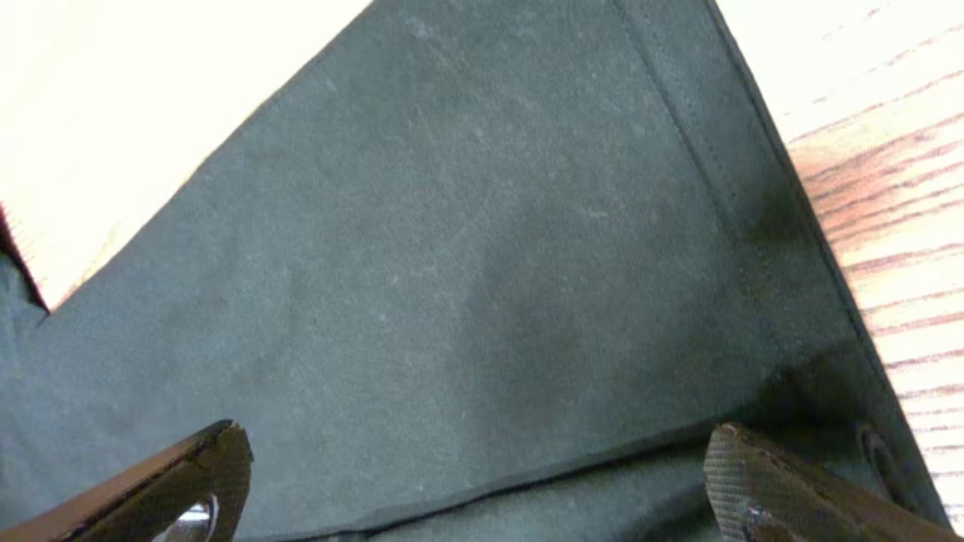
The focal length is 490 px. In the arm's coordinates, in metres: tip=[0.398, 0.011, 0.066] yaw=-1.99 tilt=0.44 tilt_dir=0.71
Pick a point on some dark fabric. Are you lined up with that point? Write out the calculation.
Dark fabric: at (479, 277)
Going straight down, the gripper lands at: (566, 323)
Error right in the picture ~ -0.032 m
Error up in the picture ~ 0.012 m
Picture right, in the arm's axes = (cos(yaw), sin(yaw)) = (cos(-1.99), sin(-1.99)) = (-0.407, -0.913)
Picture up, in the arm's axes = (-sin(yaw), cos(yaw)) = (0.913, -0.407)
Move = error right * picture right + error up * picture up = -0.032 * (-0.407, -0.913) + 0.012 * (0.913, -0.407) = (0.024, 0.024) m
New position = tip + move = (0.398, 0.011) + (0.024, 0.024) = (0.422, 0.035) m
Distance to move = sqrt(0.024**2 + 0.024**2) = 0.034 m
Lined up (within 0.02 m)? 0.034 >= 0.02, so no
